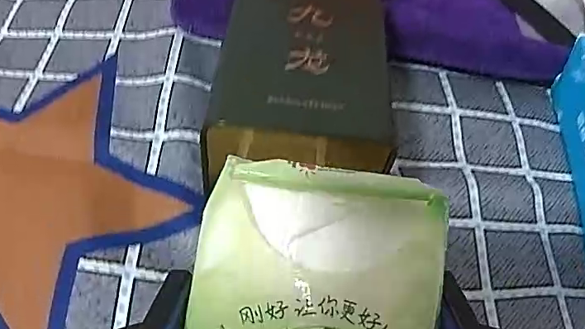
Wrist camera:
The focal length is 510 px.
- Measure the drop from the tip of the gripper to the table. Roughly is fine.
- ~0.09 m
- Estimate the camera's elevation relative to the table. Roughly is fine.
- ~0.21 m
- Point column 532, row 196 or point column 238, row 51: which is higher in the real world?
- Point column 238, row 51
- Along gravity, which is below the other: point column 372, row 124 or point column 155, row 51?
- Point column 155, row 51
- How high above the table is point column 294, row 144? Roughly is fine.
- ~0.05 m
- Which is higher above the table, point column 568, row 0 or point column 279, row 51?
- Point column 279, row 51
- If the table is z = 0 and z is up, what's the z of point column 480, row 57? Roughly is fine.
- ~0.02 m
